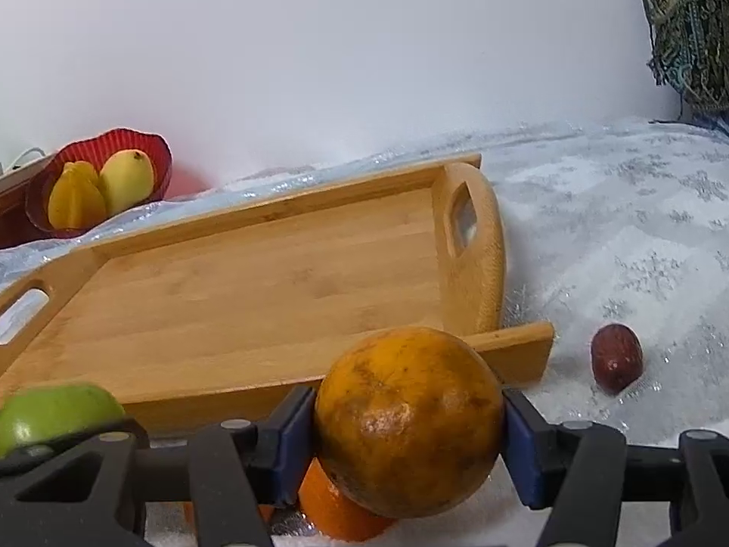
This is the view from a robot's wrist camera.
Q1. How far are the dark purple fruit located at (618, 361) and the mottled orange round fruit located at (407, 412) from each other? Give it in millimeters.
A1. 119 mm

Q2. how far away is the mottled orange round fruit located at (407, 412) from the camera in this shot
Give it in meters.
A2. 0.118 m

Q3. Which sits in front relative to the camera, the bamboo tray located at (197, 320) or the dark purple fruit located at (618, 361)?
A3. The dark purple fruit

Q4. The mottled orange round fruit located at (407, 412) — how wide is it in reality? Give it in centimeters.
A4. 4.2 cm

